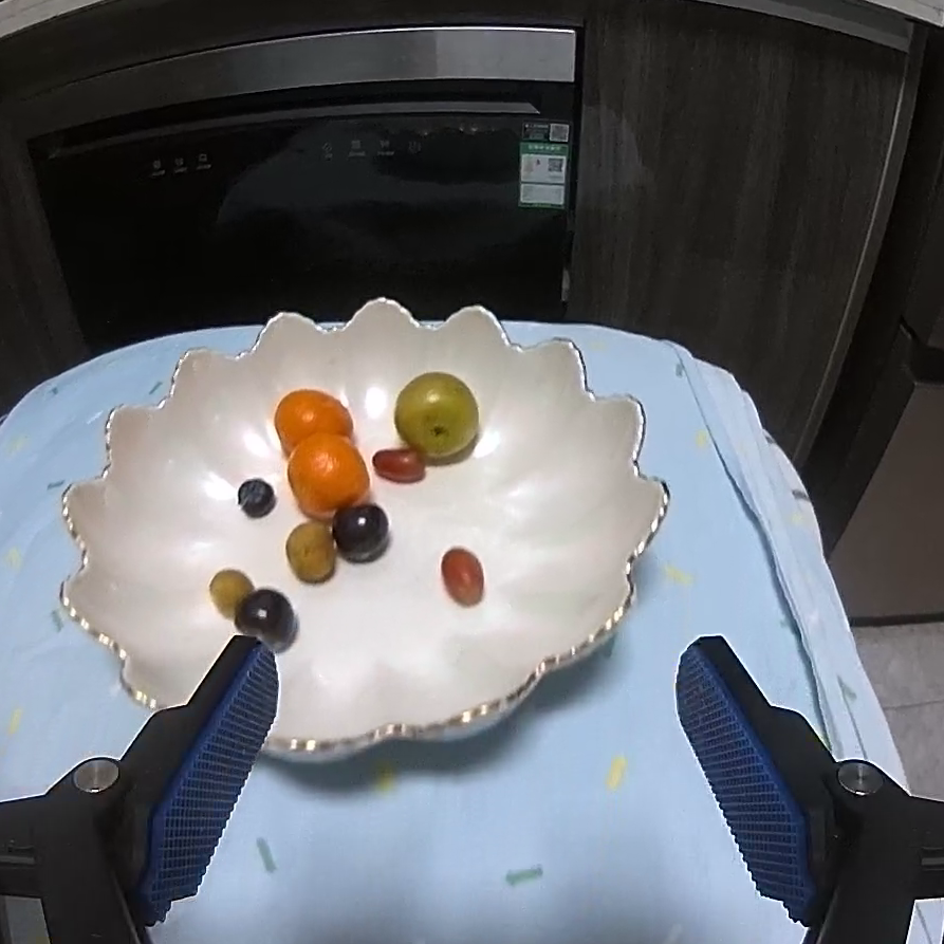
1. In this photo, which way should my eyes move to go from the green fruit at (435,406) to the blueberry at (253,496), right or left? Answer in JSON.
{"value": "left"}
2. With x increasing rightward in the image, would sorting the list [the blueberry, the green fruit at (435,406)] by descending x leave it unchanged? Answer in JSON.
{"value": "no"}
